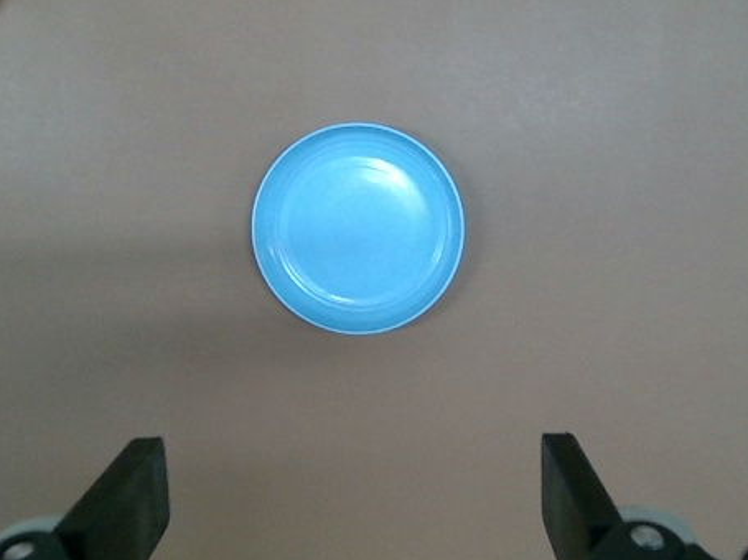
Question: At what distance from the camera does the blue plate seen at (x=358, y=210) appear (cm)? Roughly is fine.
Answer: Approximately 61 centimetres.

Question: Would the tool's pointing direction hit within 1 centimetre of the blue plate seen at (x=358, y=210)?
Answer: Nope.

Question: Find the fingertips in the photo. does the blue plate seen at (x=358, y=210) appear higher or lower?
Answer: Higher.

